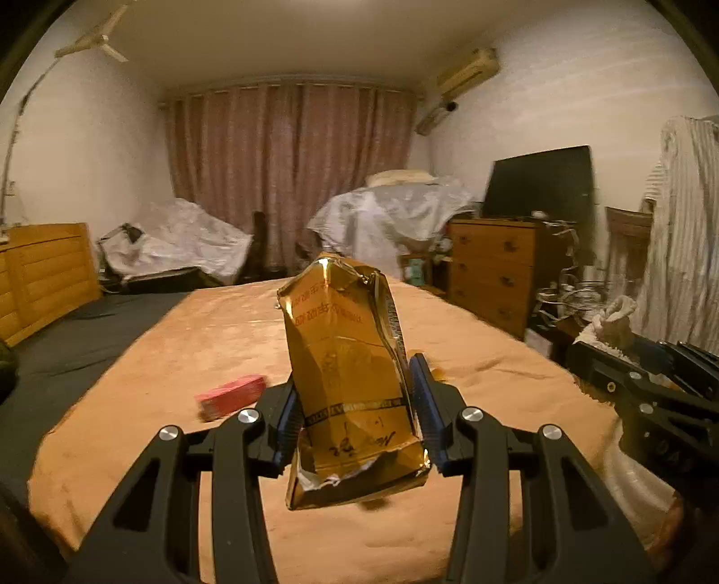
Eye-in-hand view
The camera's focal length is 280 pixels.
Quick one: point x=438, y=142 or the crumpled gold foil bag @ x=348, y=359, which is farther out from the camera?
point x=438, y=142
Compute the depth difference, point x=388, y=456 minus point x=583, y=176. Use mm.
about -916 mm
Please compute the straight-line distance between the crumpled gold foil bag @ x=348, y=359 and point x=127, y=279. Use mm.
about 1878 mm
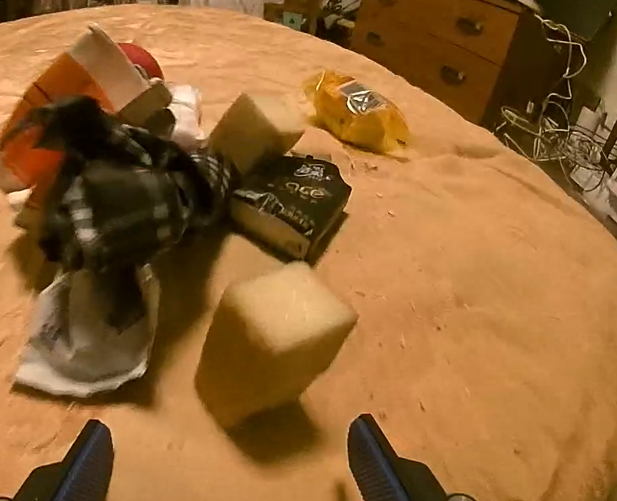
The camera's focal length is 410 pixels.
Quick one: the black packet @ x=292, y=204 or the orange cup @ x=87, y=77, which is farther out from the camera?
the black packet
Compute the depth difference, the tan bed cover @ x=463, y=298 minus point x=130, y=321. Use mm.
about 93 mm
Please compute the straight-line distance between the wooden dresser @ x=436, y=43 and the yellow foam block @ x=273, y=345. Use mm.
about 1429 mm
